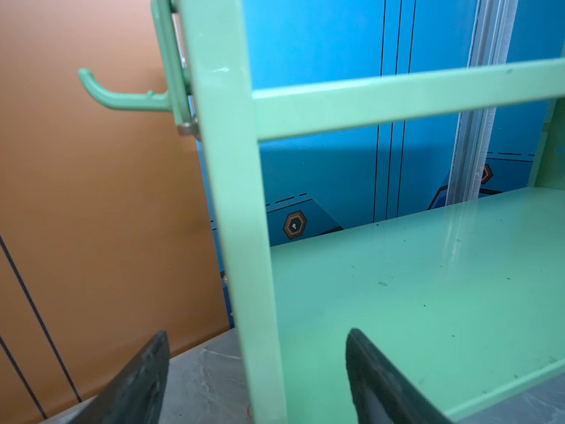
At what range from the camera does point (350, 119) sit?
0.065 m

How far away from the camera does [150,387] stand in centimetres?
7.2

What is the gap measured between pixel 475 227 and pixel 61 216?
46.3cm

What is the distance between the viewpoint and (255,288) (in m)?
0.068

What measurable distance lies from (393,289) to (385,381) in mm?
159

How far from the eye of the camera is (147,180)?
25.9 centimetres

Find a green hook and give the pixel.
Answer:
[119,95]

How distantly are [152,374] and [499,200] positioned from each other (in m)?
0.468

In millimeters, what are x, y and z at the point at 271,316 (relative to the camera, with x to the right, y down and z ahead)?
(-4, 30, 73)

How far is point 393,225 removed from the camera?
32.3 cm

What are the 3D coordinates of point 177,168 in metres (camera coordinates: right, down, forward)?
(-0.127, -0.050, 0.274)

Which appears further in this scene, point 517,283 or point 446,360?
point 517,283

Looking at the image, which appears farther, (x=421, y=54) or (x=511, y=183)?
(x=511, y=183)

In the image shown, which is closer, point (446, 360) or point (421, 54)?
point (446, 360)

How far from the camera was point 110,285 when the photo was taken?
0.871ft

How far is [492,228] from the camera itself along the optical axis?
0.302 meters

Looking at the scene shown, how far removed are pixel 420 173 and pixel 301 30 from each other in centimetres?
38.0

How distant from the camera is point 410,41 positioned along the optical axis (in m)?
0.426
